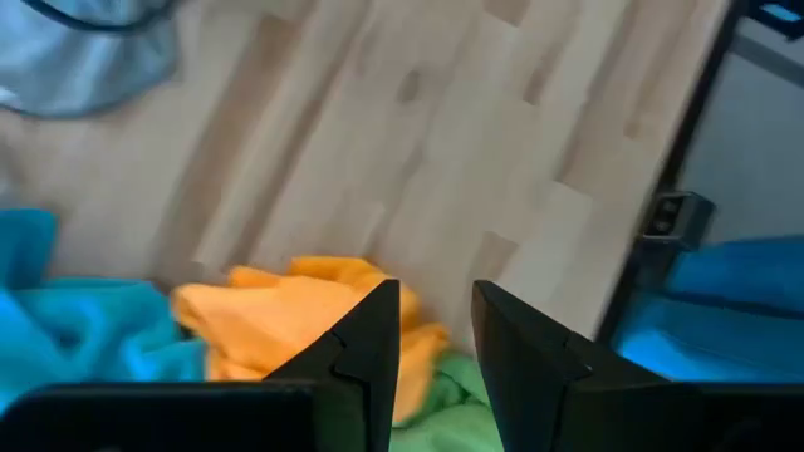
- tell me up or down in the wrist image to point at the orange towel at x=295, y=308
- Down.
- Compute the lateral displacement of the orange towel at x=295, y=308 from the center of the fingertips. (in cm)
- 9.2 cm left, roughly.
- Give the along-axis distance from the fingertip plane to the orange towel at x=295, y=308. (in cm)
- The orange towel at x=295, y=308 is 16.9 cm ahead.
